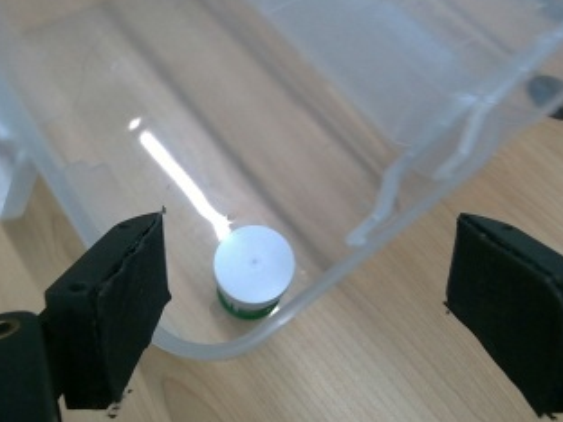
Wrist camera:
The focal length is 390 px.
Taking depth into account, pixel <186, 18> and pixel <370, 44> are 160 millimeters apart.
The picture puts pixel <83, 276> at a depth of 68 millimeters.
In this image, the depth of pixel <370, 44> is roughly 342 millimeters.
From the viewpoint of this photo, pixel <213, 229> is 254 millimeters away.
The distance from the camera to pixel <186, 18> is 333 millimeters.
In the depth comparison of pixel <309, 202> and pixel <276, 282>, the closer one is pixel <276, 282>.
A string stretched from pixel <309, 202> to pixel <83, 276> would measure 210 millimeters.
